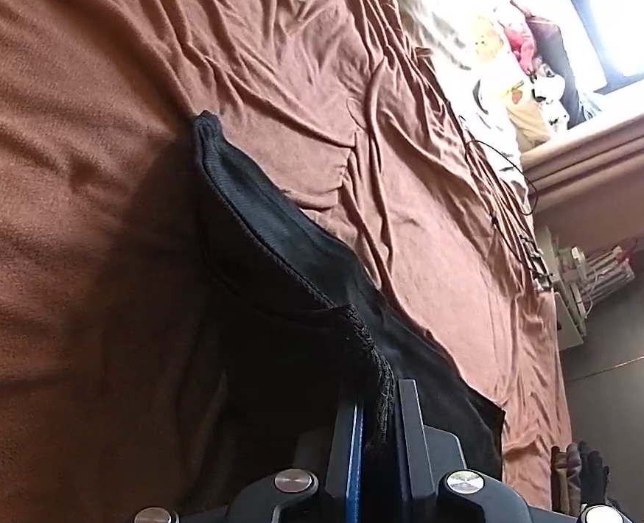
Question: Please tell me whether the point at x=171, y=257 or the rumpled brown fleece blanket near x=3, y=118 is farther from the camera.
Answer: the point at x=171, y=257

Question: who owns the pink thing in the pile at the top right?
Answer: can't tell from the photo

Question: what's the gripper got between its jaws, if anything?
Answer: the edge of some black fabric

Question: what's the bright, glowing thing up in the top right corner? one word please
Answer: window

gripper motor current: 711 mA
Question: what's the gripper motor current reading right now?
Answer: 711 mA

